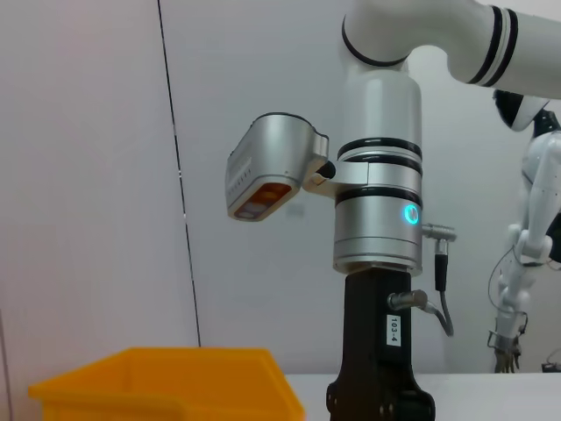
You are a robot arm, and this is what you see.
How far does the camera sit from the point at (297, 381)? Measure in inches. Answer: approximately 31.7 inches
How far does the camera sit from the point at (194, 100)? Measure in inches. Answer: approximately 36.0 inches
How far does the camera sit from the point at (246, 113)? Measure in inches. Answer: approximately 34.9 inches
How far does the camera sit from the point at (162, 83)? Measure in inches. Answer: approximately 35.7 inches
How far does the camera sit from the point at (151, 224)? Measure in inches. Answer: approximately 32.4 inches
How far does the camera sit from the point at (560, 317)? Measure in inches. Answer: approximately 89.1 inches
